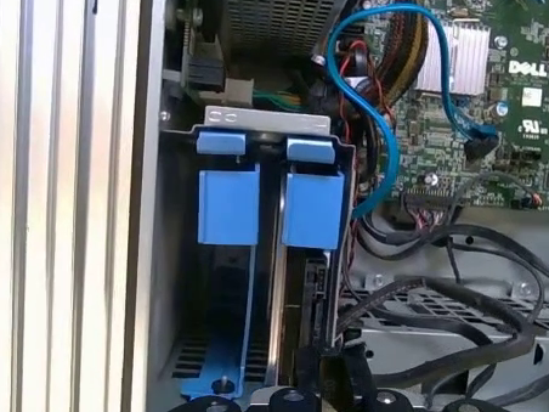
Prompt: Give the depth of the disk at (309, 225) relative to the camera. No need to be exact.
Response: 172 mm

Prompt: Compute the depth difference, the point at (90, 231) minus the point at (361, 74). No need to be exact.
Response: 54 mm

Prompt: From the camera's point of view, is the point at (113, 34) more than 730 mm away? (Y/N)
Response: N

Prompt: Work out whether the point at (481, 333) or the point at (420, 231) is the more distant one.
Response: the point at (420, 231)

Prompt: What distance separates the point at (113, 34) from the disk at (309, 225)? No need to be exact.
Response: 213 mm

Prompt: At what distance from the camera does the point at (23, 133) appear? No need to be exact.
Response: 309 mm

